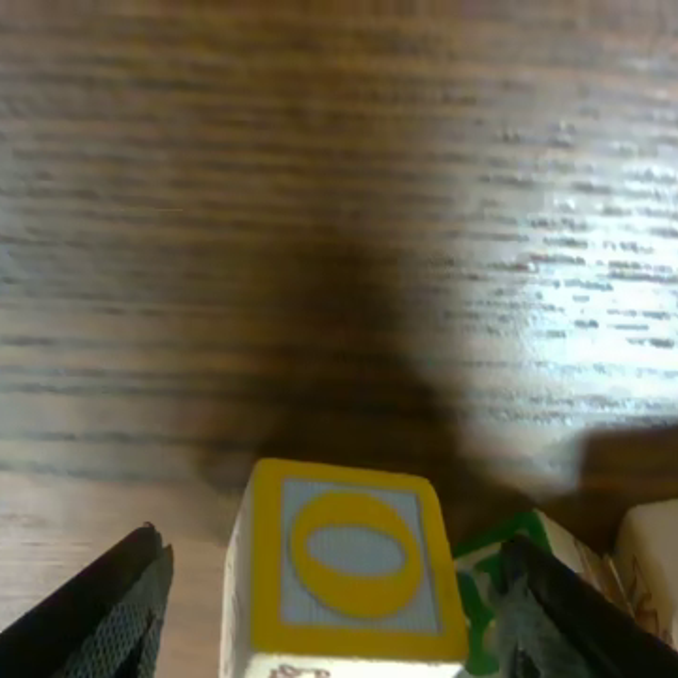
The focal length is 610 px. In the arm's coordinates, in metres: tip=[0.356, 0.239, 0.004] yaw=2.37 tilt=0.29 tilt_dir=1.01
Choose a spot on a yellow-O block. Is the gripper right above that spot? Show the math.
Yellow-O block: at (343, 547)
Spot straight below the gripper: (322, 495)
Gap right in the picture ≈ 0.002 m
Gap up in the picture ≈ 0.013 m (measured in the arm's xy plane; from this camera angle, the point appears below the landing spot)
Picture right, in the arm's axes = (cos(yaw), sin(yaw)) = (cos(2.37), sin(2.37)) = (-0.717, 0.697)
Picture up, in the arm's axes = (-sin(yaw), cos(yaw)) = (-0.697, -0.717)
Move = gap right × picture right + gap up × picture up = 0.002 × (-0.717, 0.697) + 0.013 × (-0.697, -0.717) = (-0.010, -0.008) m
Target = tip + move = (0.356, 0.239) + (-0.010, -0.008) = (0.346, 0.231) m
Distance to move = √((-0.010)² + (-0.008)²) = 0.013 m
Lined up (within 0.02 m)? 0.013 < 0.02, so yes
